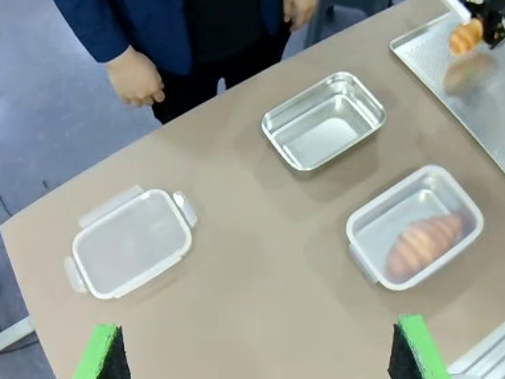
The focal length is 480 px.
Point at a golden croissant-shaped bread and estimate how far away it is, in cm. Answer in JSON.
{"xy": [426, 239], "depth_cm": 67.0}
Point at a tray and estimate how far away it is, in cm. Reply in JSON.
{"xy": [327, 119], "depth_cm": 82.2}
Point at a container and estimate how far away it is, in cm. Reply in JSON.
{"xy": [428, 193], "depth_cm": 74.1}
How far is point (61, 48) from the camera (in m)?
2.139
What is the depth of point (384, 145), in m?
0.790
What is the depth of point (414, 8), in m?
0.910
